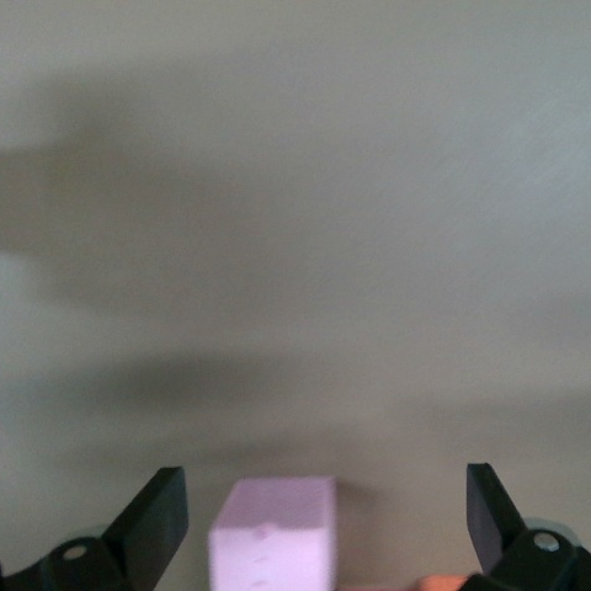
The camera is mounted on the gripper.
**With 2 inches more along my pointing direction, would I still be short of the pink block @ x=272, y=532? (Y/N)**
Y

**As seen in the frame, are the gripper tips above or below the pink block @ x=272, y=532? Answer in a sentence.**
The gripper tips appear above the pink block @ x=272, y=532 in the frame.

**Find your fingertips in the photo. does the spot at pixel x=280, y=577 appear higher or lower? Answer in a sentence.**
In the photo, the spot at pixel x=280, y=577 appears lower than the fingertips.

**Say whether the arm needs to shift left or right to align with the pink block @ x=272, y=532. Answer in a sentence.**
The side of the gripper that the pink block @ x=272, y=532 is on is the left.

